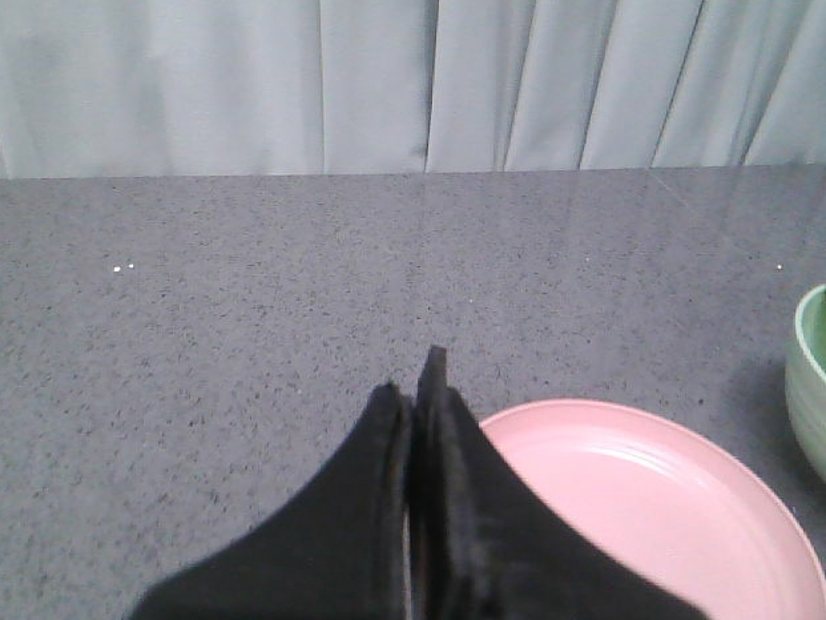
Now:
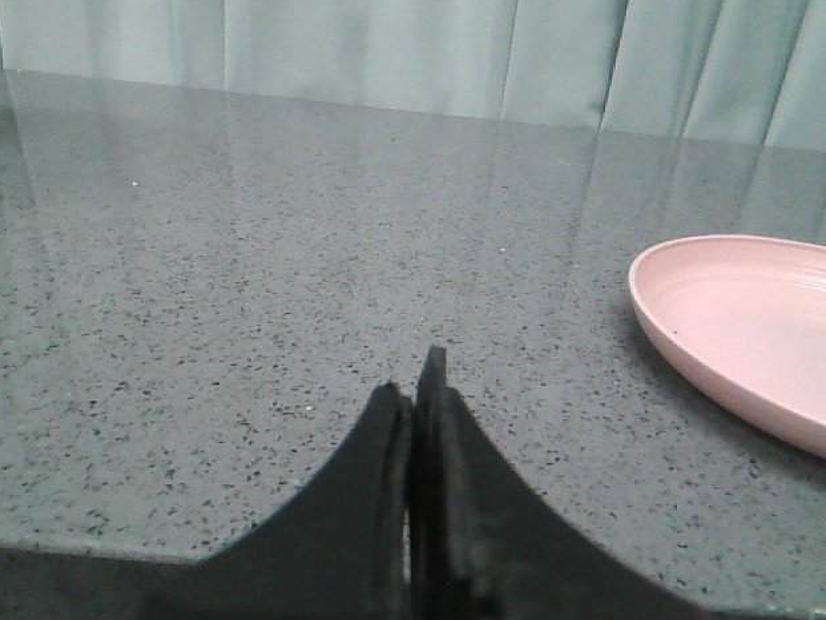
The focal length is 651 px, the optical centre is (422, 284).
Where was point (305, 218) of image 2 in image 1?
[103, 437]
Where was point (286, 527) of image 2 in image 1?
on the gripper
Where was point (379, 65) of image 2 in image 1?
[183, 132]
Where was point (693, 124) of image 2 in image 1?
[514, 155]
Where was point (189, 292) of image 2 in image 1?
out of view
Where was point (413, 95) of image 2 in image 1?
[226, 157]
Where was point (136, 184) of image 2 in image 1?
out of view
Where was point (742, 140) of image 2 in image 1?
[560, 167]
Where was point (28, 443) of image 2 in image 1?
out of view
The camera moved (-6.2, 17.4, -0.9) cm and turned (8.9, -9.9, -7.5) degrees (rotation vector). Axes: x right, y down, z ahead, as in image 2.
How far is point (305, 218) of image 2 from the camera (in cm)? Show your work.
In image 1: (103, 437)
Lens distortion: small
Without the rotation = (103, 437) rotated by (-8.9, 9.9, 7.5) degrees = (200, 498)
Shift in y = 498 - 218 = 280 px
Pixels from centre = 498 - 284 = 214 px
Depth = (focal length * move down - pixels from centre * move ahead) / shift = (651 * 17.4 - 214 * (-0.9)) / 280 = (11327.4 - (-192.6)) / 280 = 11520 / 280 = 41.1 cm
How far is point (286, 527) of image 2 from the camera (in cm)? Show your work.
In image 1: it moves with the camera, so can't triangulate
Depth: about 7.1 cm
